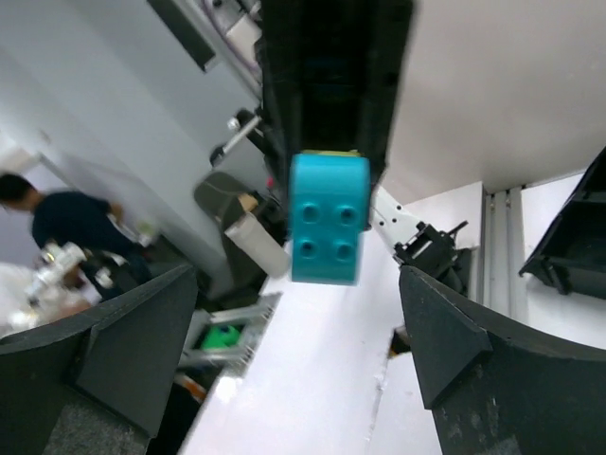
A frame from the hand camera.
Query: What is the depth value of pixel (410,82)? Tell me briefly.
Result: The z-distance from the camera to pixel (410,82) is 0.71 m.
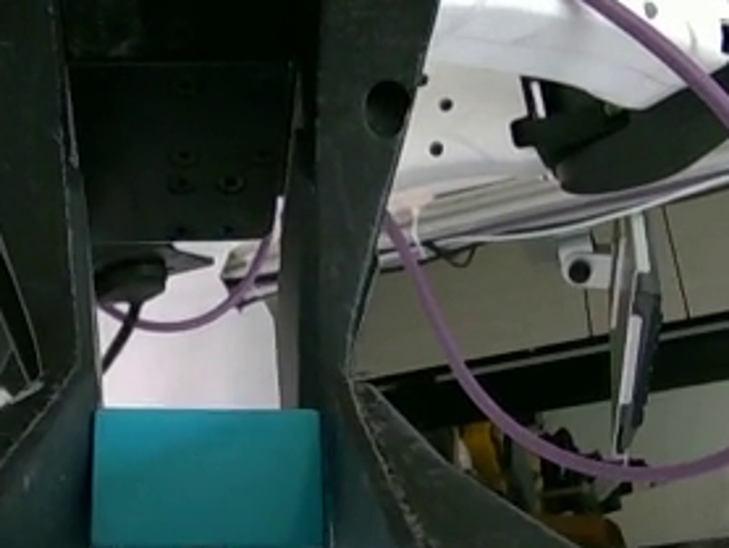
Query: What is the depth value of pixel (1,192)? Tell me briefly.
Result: The z-distance from the camera to pixel (1,192) is 0.16 m.
